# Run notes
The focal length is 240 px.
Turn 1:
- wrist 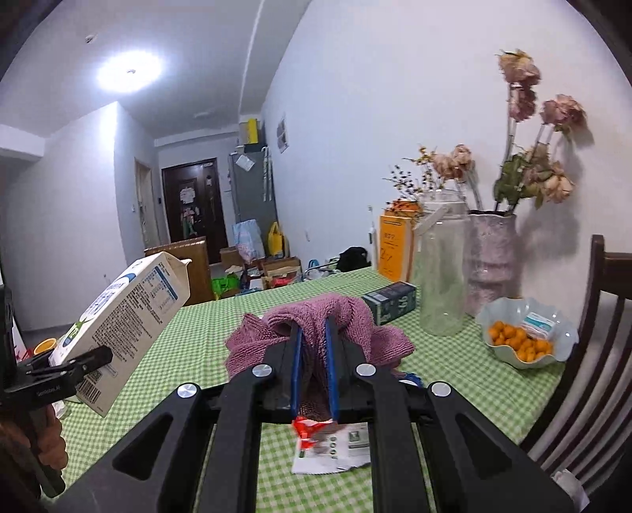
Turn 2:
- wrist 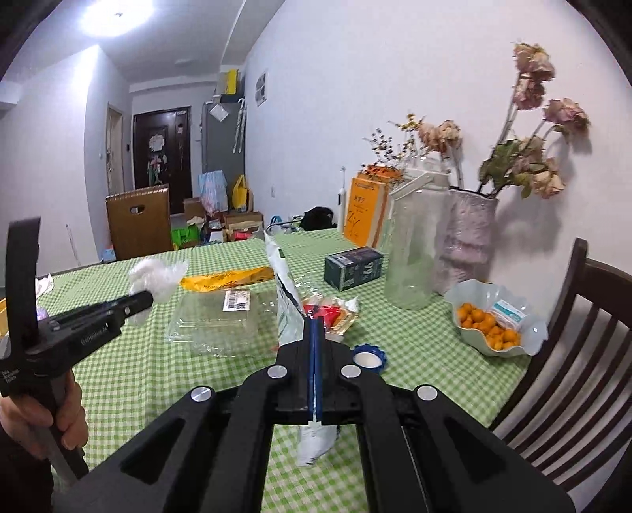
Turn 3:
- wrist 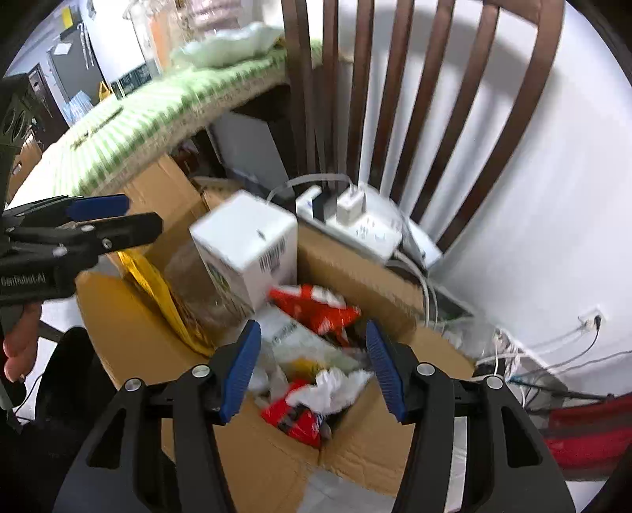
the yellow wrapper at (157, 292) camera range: 0.22 meters
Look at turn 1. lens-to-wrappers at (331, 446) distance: 0.24 meters
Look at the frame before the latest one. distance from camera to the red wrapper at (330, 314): 0.37 meters
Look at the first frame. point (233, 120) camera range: 3.63 meters
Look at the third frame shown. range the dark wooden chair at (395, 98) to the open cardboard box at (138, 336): 0.42 meters
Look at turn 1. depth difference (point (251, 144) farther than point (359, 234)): 1.70 meters
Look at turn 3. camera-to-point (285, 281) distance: 0.25 meters
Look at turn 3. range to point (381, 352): 0.09 meters
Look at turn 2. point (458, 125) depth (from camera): 0.48 meters
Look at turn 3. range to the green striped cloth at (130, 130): 0.20 meters
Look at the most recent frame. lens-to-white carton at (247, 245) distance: 0.19 meters
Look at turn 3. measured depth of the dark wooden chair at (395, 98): 0.27 meters
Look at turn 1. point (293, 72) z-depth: 1.58 meters
